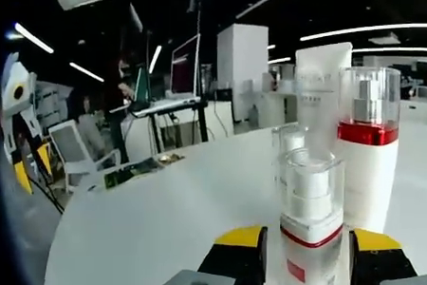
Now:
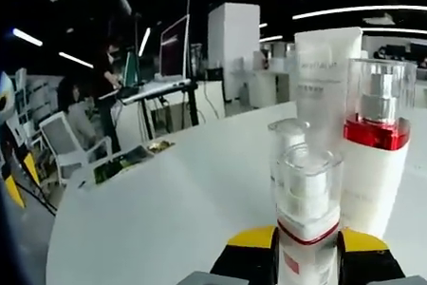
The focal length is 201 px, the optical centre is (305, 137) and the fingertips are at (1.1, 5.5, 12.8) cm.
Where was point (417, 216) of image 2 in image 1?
[420, 221]
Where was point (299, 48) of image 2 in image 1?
[299, 63]
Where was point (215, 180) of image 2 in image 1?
[222, 191]
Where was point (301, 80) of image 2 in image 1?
[301, 91]
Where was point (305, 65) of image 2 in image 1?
[304, 77]
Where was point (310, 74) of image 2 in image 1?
[309, 85]
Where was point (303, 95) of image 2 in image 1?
[303, 104]
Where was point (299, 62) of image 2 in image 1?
[299, 74]
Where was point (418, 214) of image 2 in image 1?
[422, 219]
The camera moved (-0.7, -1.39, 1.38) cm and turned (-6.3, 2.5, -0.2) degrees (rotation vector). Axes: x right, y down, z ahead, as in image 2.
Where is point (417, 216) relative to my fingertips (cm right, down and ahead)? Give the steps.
In image 1: (420, 221)
Lens distortion: too large to triangulate
Depth by eye: about 19.9 cm
Right of the camera: about 13.3 cm
Down from the camera: about 9.3 cm
Offset = (right, down, depth) - fingertips = (13.3, 9.3, 19.9) - (1.1, 5.5, 12.8) = (12.2, 3.8, 7.1) cm
Would the fingertips close on that exact spot? no
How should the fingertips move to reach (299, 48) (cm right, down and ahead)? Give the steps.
In image 1: (299, 63)
Lens distortion: too large to triangulate
Depth by eye: about 14.0 cm
Right of the camera: about -0.4 cm
Down from the camera: about -6.6 cm
Offset = (right, down, depth) - fingertips = (-0.4, -6.6, 14.0) - (1.1, 5.5, 12.8) = (-1.5, -12.1, 1.2) cm
Would the fingertips close on that exact spot? no
